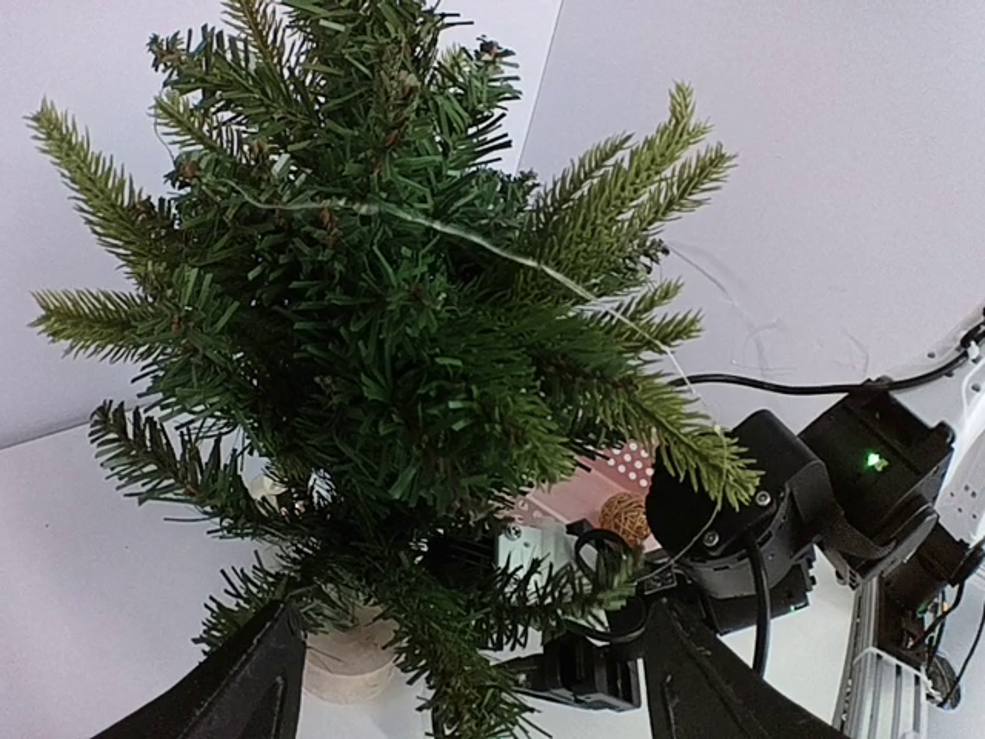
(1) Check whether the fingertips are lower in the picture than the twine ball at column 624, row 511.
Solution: Yes.
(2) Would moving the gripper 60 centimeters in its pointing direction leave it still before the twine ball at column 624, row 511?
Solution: no
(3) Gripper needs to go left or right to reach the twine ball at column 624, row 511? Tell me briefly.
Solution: Right, as far as I can tell.
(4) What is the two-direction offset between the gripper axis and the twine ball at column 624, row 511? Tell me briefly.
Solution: Shift 13.6 centimeters to the right and 24.0 centimeters down.
